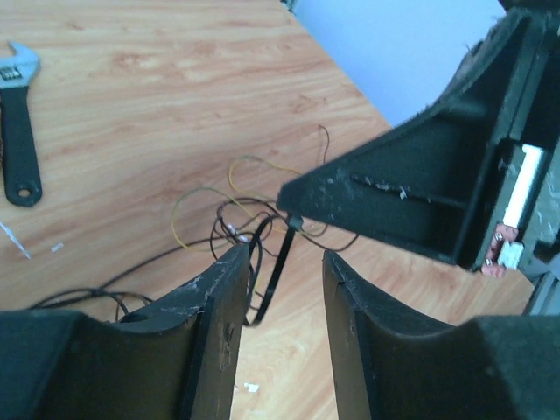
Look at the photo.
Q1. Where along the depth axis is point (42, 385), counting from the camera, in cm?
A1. 3.1 centimetres

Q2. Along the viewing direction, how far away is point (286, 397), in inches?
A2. 11.3 inches

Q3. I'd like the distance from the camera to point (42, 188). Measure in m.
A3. 0.292 metres

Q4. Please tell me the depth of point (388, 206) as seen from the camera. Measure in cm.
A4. 14.9 centimetres

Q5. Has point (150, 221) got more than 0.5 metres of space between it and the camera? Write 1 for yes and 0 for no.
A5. 0

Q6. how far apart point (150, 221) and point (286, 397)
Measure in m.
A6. 0.197 metres

